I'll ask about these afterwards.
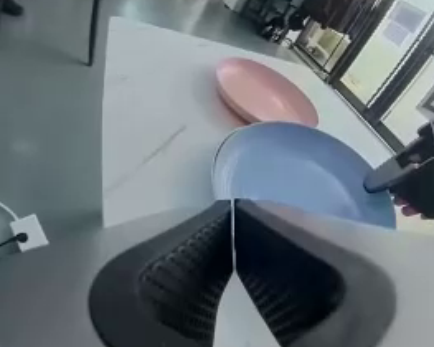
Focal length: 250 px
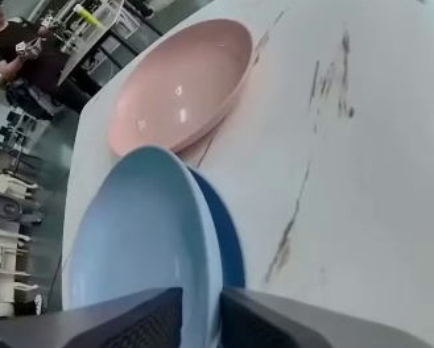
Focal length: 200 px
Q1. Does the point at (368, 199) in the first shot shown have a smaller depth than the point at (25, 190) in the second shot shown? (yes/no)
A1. yes

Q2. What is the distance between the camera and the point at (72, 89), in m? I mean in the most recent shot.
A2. 1.27 m

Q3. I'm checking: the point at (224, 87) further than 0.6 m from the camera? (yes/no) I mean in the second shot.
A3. no

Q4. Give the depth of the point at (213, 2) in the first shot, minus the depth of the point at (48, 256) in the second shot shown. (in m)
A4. 1.80 m

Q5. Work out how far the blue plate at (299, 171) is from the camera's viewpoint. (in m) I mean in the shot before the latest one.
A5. 0.38 m

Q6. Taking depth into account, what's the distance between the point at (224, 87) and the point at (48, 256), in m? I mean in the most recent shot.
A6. 2.86 m

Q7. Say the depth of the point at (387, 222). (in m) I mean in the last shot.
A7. 0.12 m

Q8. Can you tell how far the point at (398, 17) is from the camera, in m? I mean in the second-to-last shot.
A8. 2.19 m

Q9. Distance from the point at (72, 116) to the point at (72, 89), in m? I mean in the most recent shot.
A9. 2.33 m

